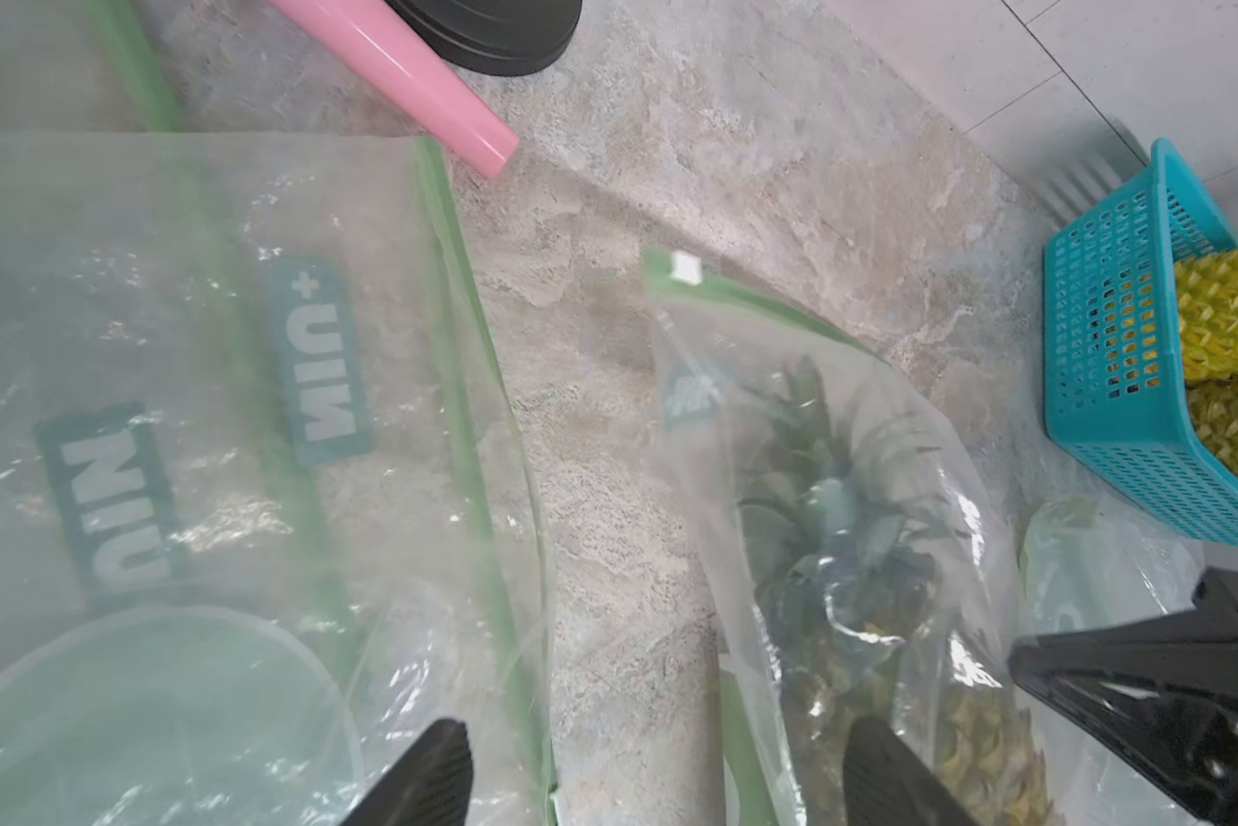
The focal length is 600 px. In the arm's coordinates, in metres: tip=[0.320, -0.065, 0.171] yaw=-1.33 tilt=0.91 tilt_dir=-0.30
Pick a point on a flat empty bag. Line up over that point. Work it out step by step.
Flat empty bag: at (106, 389)
Going straight down, the gripper lands at: (428, 645)
Offset right in the picture ≈ -0.102 m
Offset up in the picture ≈ 0.075 m
Picture right, in the arm's axes = (cos(yaw), sin(yaw)) = (cos(-1.33), sin(-1.33)) = (0.238, -0.971)
Picture up, in the arm's axes = (-sin(yaw), cos(yaw)) = (0.971, 0.238)
Move = offset right × picture right + offset up × picture up = -0.102 × (0.238, -0.971) + 0.075 × (0.971, 0.238) = (0.049, 0.117) m
Goal = tip + move = (0.320, -0.065) + (0.049, 0.117) = (0.369, 0.052) m
Distance to move = √(0.049² + 0.117²) = 0.127 m
Lined up already (within 0.02 m)? 0.127 ≥ 0.02, so no
